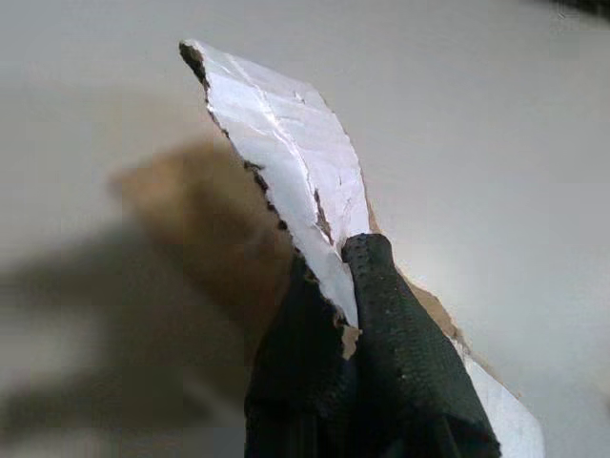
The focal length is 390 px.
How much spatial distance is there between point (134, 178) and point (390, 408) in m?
0.15

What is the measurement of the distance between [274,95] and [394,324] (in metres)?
0.08

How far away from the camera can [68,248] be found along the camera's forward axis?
0.457ft

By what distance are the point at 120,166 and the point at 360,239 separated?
0.12m

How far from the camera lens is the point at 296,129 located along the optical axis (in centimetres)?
11.1

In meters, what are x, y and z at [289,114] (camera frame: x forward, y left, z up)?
(0.113, 0.005, 0.034)

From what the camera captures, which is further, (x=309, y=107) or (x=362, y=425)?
(x=309, y=107)

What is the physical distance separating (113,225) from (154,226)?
0.01m

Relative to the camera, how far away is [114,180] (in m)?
0.16

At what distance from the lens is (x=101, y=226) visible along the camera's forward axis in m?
0.15

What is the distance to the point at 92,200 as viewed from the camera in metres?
0.15

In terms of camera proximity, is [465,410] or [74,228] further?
[74,228]

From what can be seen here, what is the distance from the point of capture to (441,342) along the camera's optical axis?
2.54 inches

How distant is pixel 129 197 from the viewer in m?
0.16

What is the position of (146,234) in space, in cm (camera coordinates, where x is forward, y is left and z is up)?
(15.5, 6.4, -0.1)

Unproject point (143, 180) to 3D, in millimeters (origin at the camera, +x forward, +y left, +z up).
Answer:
(166, 70, 22)

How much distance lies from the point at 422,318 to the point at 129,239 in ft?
0.40

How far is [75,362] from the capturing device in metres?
0.12

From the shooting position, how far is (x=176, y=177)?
174 millimetres
